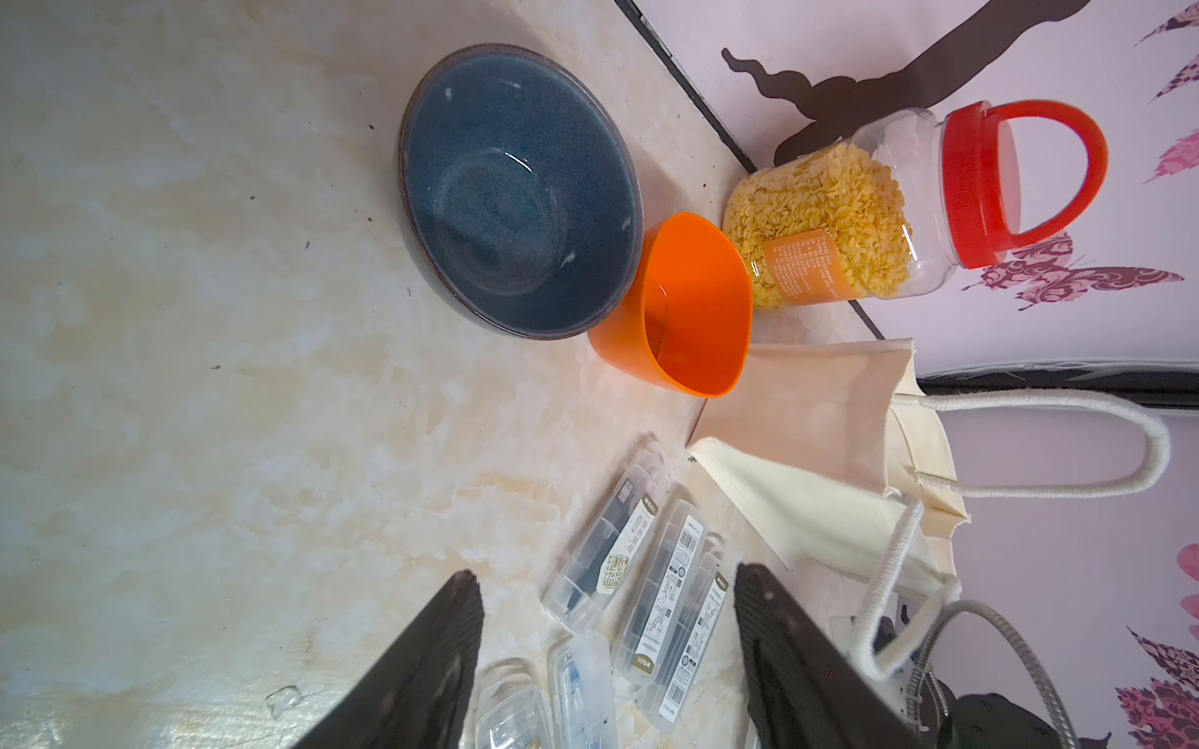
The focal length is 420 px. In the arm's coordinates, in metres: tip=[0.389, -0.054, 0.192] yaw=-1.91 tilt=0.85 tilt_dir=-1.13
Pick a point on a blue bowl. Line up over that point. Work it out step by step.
Blue bowl: pixel (518, 180)
Going straight down, the gripper lands at: (405, 482)
Gap right in the picture ~ 0.056 m
Gap up in the picture ~ 0.172 m
Picture right, in the arm's axes = (cos(yaw), sin(yaw)) = (cos(-1.91), sin(-1.91)) = (-0.333, -0.943)
Picture up, in the arm's axes = (-sin(yaw), cos(yaw)) = (0.943, -0.333)
Move = gap right * picture right + gap up * picture up = 0.056 * (-0.333, -0.943) + 0.172 * (0.943, -0.333) = (0.144, -0.110) m
New position = tip + move = (0.389, -0.054) + (0.144, -0.110) = (0.533, -0.164) m
Distance to move = sqrt(0.144**2 + (-0.110)**2) = 0.181 m
Lined up before moving (within 0.02 m)? 0.181 >= 0.02, so no
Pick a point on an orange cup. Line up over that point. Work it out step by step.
Orange cup: pixel (672, 336)
Going straight down, the gripper lands at: (405, 482)
Gap right in the picture ~ 0.204 m
Gap up in the picture ~ 0.092 m
Picture right, in the arm's axes = (cos(yaw), sin(yaw)) = (cos(-1.91), sin(-1.91)) = (-0.333, -0.943)
Picture up, in the arm's axes = (-sin(yaw), cos(yaw)) = (0.943, -0.333)
Move = gap right * picture right + gap up * picture up = 0.204 * (-0.333, -0.943) + 0.092 * (0.943, -0.333) = (0.019, -0.223) m
New position = tip + move = (0.389, -0.054) + (0.019, -0.223) = (0.408, -0.277) m
Distance to move = sqrt(0.019**2 + (-0.223)**2) = 0.224 m
Lined up before moving (within 0.02 m)? 0.224 >= 0.02, so no
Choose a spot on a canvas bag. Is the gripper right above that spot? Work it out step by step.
Canvas bag: pixel (822, 445)
Going straight down, the gripper lands at: (405, 482)
Gap right in the picture ~ 0.251 m
Gap up in the picture ~ 0.010 m
Picture right, in the arm's axes = (cos(yaw), sin(yaw)) = (cos(-1.91), sin(-1.91)) = (-0.333, -0.943)
Picture up, in the arm's axes = (-sin(yaw), cos(yaw)) = (0.943, -0.333)
Move = gap right * picture right + gap up * picture up = 0.251 * (-0.333, -0.943) + 0.010 * (0.943, -0.333) = (-0.074, -0.240) m
New position = tip + move = (0.389, -0.054) + (-0.074, -0.240) = (0.315, -0.294) m
Distance to move = sqrt((-0.074)**2 + (-0.240)**2) = 0.251 m
Lined up (within 0.02 m)? 0.251 >= 0.02, so no
